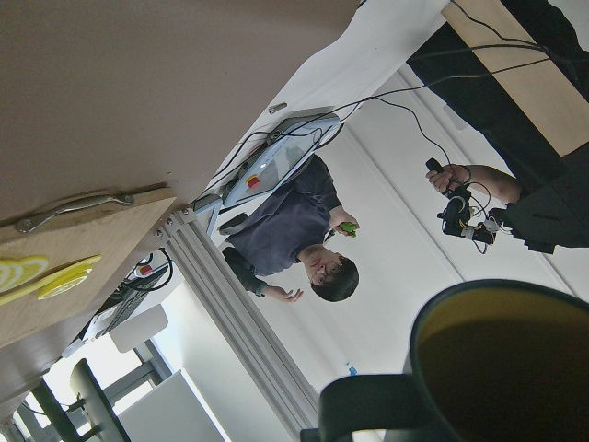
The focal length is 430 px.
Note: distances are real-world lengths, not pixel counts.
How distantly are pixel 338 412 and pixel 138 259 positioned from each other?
61.5cm

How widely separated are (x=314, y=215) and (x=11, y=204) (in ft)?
4.67

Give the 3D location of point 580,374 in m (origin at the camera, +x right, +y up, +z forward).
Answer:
(0.106, -0.056, 0.158)

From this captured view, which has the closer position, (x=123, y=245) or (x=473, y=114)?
(x=123, y=245)

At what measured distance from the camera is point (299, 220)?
1739 millimetres

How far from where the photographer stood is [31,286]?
45.7 centimetres

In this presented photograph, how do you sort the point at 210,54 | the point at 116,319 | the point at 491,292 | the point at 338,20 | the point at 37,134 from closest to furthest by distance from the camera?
the point at 491,292, the point at 37,134, the point at 210,54, the point at 338,20, the point at 116,319

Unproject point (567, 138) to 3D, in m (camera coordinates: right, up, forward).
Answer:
(0.540, 0.168, 0.845)

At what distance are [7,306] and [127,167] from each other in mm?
225

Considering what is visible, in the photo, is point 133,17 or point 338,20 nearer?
point 133,17

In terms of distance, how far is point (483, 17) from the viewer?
33.72 inches

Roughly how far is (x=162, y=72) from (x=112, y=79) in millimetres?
40

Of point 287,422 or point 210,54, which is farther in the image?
point 287,422

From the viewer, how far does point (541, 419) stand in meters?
0.17

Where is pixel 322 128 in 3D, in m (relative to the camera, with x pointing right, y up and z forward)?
(0.064, 0.222, 0.998)

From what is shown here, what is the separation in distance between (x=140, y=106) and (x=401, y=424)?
0.30 metres

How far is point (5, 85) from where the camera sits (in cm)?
23.8

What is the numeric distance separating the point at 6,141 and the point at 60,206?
116 mm

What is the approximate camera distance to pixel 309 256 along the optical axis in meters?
1.78

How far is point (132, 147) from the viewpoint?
0.39 m

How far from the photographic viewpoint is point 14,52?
22.4 cm

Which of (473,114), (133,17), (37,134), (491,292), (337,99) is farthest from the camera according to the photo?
(473,114)

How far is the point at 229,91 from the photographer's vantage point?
16.08 inches
